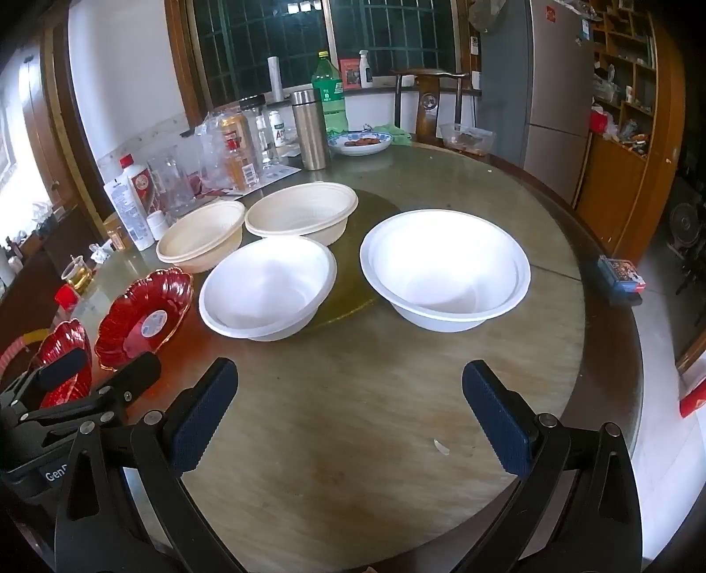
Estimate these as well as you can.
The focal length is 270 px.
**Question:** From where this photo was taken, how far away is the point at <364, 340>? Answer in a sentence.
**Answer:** In this image, the depth of the point at <364, 340> is roughly 26.9 centimeters.

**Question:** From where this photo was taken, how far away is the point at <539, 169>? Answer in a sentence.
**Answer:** In this image, the depth of the point at <539, 169> is roughly 113.5 centimeters.

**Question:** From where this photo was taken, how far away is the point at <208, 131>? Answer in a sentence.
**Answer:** In this image, the depth of the point at <208, 131> is roughly 44.9 centimeters.

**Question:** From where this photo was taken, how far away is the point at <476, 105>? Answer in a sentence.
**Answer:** In this image, the depth of the point at <476, 105> is roughly 135.1 centimeters.

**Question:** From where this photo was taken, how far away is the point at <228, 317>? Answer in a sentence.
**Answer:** In this image, the depth of the point at <228, 317> is roughly 23.7 centimeters.

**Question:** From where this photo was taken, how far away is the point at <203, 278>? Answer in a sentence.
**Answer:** In this image, the depth of the point at <203, 278> is roughly 33.6 centimeters.

